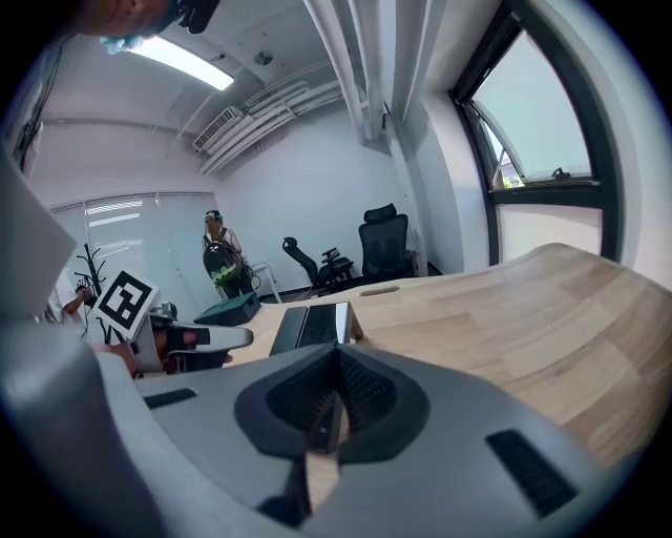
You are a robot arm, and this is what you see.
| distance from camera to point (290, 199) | 2256 mm |
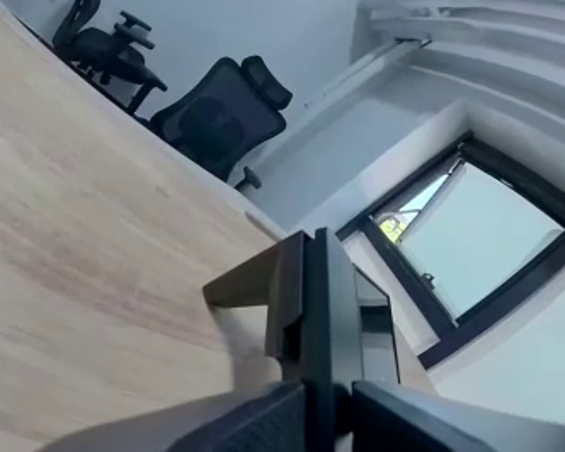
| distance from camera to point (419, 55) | 1554 mm |
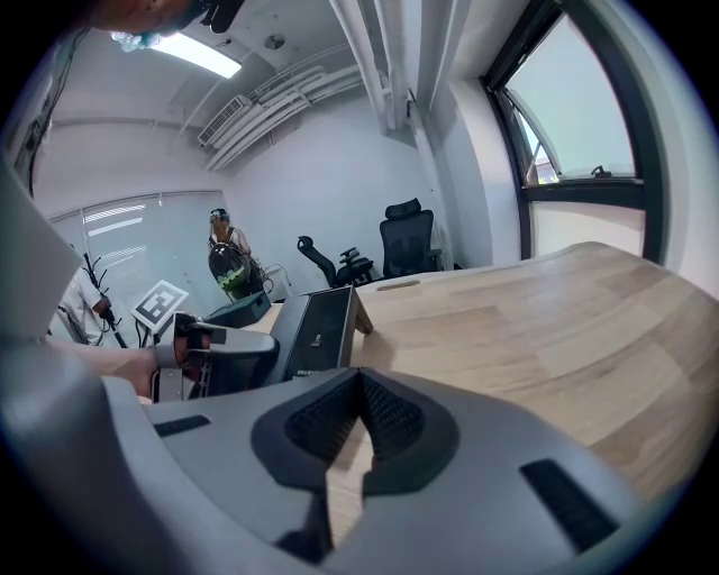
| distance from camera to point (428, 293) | 343 mm |
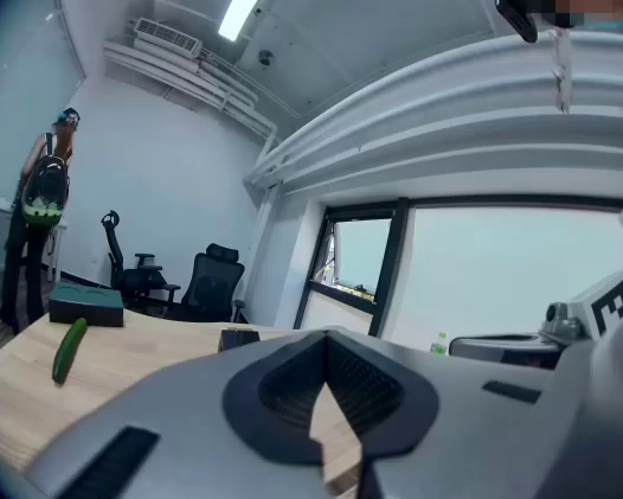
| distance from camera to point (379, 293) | 1198 mm |
